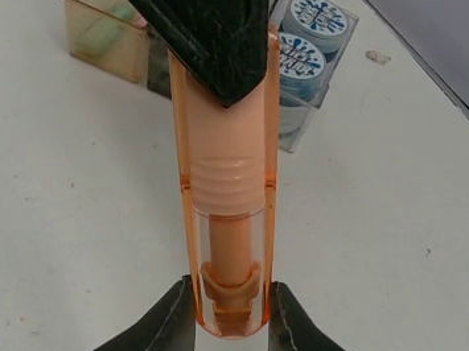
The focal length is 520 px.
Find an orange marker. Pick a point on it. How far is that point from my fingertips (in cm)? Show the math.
Where the fingertips would meet: at (232, 295), depth ≈ 14.9 cm
Orange marker: at (225, 144), depth ≈ 11.9 cm
Ahead = object depth − fingertip depth = 11.9 − 14.9 = -3.0 cm
Right of the fingertips ≈ 0.0 cm
Down from the fingertips ≈ -3.8 cm
Straight-line distance = √(ahead² + right² + down²) = √((-3.0)² + 0.0² + (-3.8)²) = 4.8 cm
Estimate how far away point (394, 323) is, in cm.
41.4
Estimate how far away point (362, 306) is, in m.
0.415
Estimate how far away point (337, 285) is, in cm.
42.1
